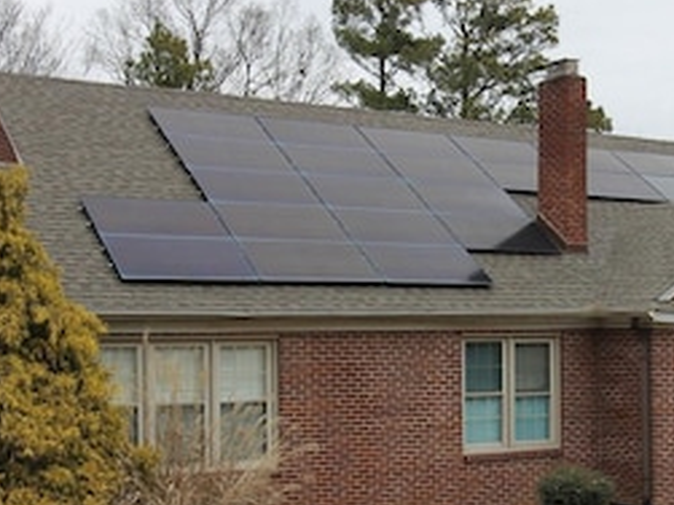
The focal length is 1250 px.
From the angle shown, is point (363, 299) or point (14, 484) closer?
point (14, 484)

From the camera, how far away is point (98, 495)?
34.5 feet

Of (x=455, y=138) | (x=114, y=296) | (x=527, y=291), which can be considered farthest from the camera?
(x=455, y=138)

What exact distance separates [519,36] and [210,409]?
2905 cm

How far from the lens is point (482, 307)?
15151mm

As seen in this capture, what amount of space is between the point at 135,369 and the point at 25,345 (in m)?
2.70

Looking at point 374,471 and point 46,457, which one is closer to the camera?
point 46,457

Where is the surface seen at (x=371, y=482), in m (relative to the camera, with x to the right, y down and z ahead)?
(0.41, 2.70, 14.51)

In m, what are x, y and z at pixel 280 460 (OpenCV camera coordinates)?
(-0.61, 2.25, 13.43)

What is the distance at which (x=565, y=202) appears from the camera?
17.6 meters

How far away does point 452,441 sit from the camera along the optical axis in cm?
1499

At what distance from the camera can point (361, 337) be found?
575 inches

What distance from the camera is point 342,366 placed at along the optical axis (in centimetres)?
1445

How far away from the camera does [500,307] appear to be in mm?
15273

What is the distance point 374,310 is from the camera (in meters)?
14.4

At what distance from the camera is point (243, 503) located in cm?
1137

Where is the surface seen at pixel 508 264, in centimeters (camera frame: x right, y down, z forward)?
(231, 16, 1662)

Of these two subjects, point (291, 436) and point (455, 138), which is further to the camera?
point (455, 138)

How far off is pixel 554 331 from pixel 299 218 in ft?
11.7

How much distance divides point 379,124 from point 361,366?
6.62 m

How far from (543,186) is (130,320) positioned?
723cm

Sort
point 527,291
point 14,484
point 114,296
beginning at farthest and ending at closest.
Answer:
point 527,291 → point 114,296 → point 14,484

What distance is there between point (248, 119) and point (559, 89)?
463 centimetres
